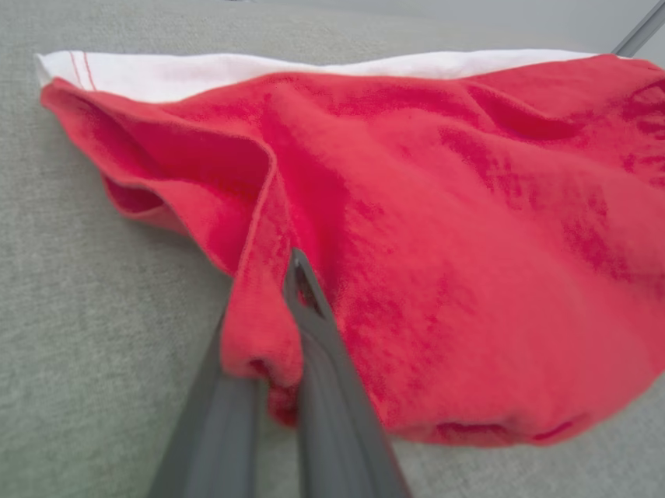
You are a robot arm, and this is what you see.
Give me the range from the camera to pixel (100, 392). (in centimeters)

8.5 cm

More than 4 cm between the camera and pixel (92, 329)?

yes

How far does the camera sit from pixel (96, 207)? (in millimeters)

110 mm

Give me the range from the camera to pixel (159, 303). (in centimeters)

10.2 cm

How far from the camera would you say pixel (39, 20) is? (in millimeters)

156 mm

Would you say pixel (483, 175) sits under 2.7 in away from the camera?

no

